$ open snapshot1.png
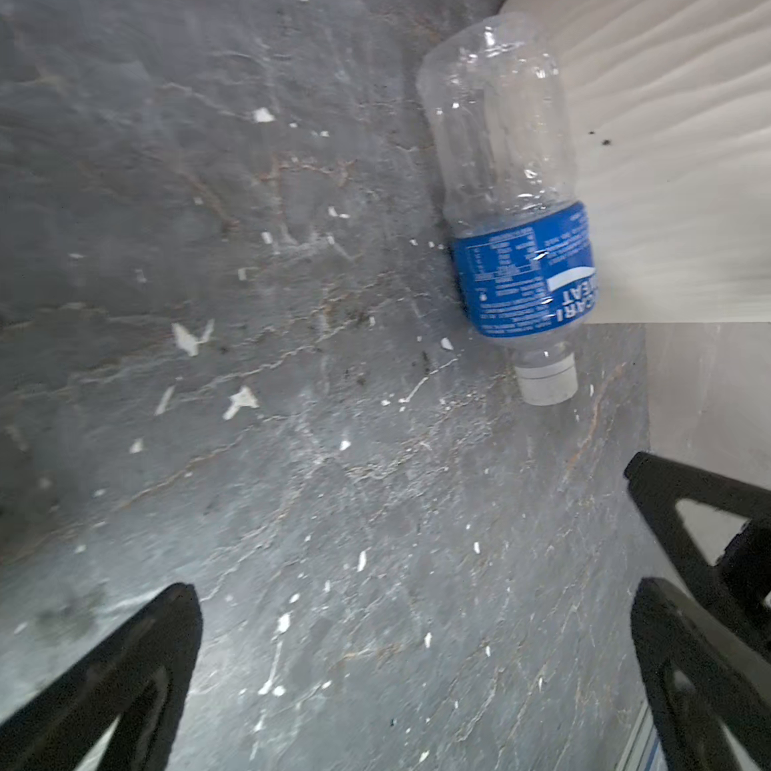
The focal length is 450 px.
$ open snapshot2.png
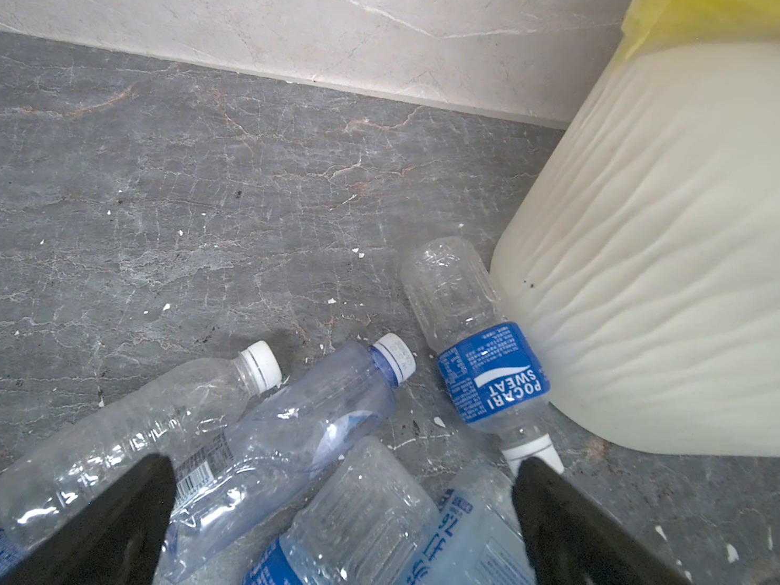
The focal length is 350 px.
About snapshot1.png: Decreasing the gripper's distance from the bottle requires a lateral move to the right.
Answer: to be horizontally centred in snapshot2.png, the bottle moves right.
